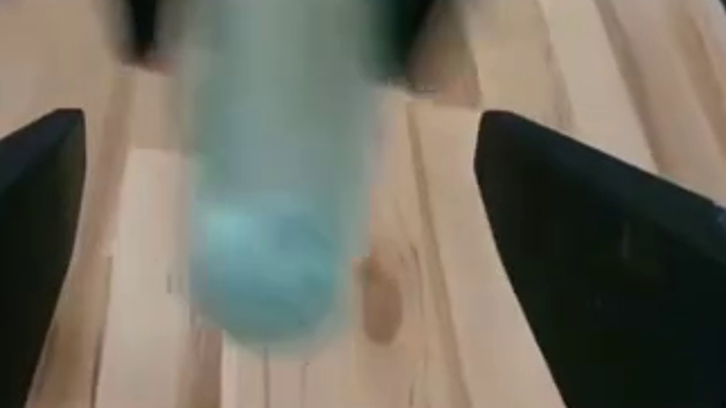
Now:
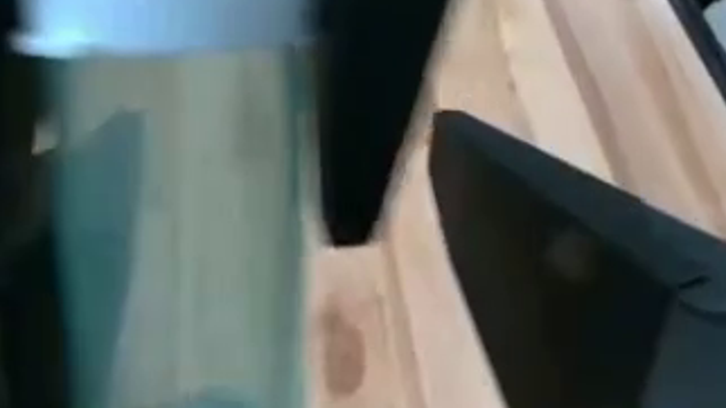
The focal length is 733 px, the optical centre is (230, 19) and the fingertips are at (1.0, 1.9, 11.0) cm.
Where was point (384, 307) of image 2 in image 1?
[419, 259]
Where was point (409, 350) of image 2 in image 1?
[444, 301]
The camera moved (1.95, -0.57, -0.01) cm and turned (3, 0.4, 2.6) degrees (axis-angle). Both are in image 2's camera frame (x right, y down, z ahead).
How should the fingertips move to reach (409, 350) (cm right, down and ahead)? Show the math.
Same point in image 1: (444, 301)
Lens distortion: small
With the camera's turn undone = (444, 301) rotated by (-3, -0.4, -2.6) degrees = (457, 335)
Shift in x = 457 - 409 = 48 px
Pixels from centre = 457 - 230 = 227 px
Depth = (focal length · move right - pixels from centre · move ahead) / shift = (733 · 1.95 - 227 · (-0.01)) / 48 = (1429.35 - (-2.27)) / 48 = 1431.62 / 48 = 29.8 cm
Right of the camera = (x - centre x) · depth / focal length = (409 - 230) · 29.8 / 733 = 7.3 cm
Down from the camera = (y - centre y) · depth / focal length = (350 - 19) · 29.8 / 733 = 13.5 cm
From the fingertips = (right, down, depth) - fingertips = (7.3, 13.5, 29.8) - (1.0, 1.9, 11.0) = (6.3, 11.6, 18.8) cm
Between the fingers? no
